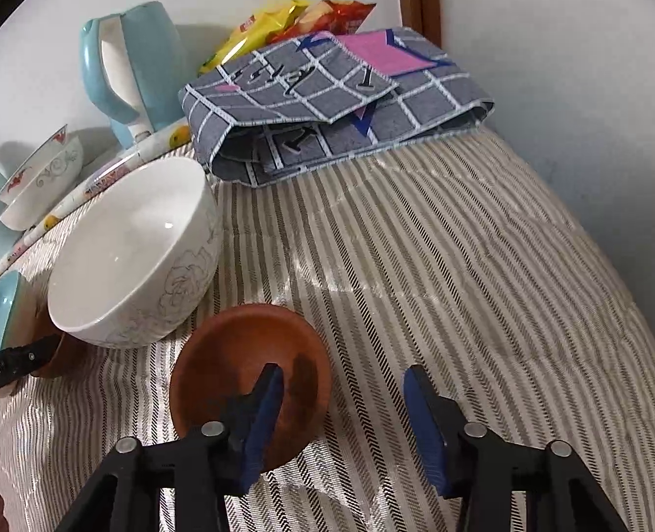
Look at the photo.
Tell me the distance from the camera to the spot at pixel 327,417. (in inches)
4.7 inches.
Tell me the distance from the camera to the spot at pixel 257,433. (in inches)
3.0 inches.
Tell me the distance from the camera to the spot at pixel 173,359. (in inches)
5.9 inches.
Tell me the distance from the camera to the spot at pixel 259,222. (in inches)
7.8 inches.
